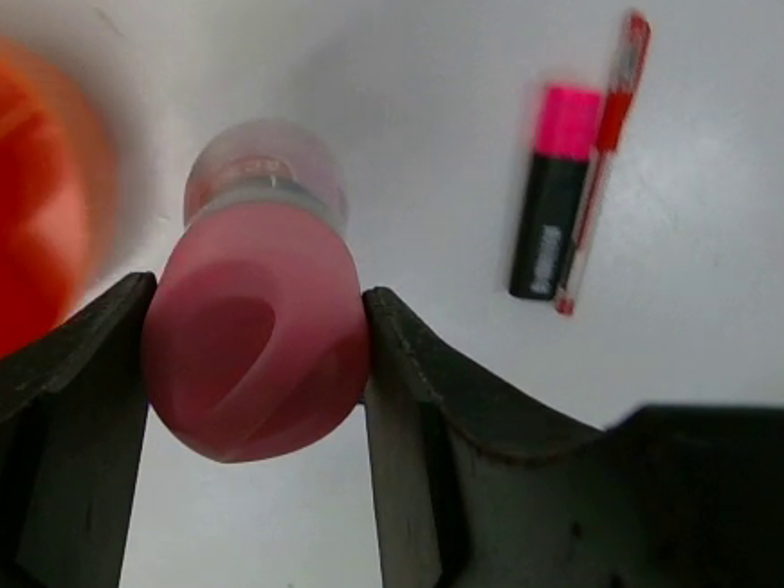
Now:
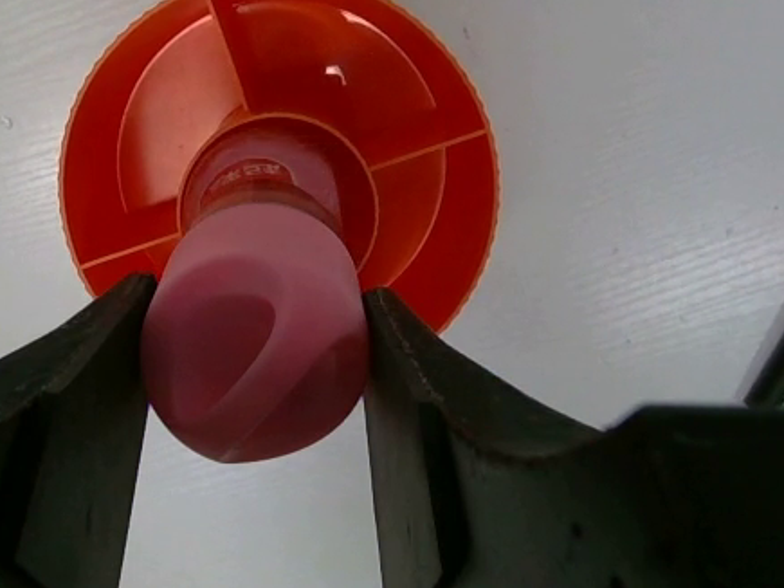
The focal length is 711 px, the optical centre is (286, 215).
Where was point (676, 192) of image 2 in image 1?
[362, 105]
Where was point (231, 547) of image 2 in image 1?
hidden
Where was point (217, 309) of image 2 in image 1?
moved
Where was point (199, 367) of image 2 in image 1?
moved
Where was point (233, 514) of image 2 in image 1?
hidden
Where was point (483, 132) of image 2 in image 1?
[31, 106]
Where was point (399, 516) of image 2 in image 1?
on the gripper
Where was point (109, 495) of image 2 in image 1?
on the gripper
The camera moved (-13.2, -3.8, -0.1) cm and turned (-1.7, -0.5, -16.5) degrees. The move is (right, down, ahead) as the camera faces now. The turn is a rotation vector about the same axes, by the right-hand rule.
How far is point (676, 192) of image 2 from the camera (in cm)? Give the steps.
In image 1: (362, 105)
Lens distortion: small
Without the rotation = (362, 105) rotated by (1.7, 0.5, 16.5) degrees = (400, 111)
Shift in x = 400 - 676 = -276 px
Pixels from centre = 400 - 286 = 114 px
Depth = (focal length · move right - pixels from centre · move ahead) / shift = (711 · (-13.2) - 114 · (-0.1)) / (-276) = (-9385.2 - (-11.4)) / (-276) = -9373.8 / (-276) = 34.0 cm
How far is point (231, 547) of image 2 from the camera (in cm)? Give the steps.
In image 1: hidden, so can't triangulate
Depth by eye ≈ 37.9 cm
